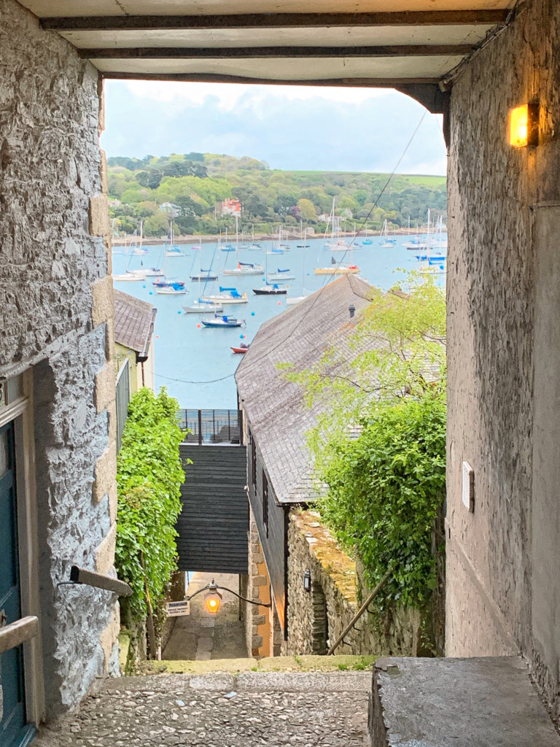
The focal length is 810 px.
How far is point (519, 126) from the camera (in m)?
3.240
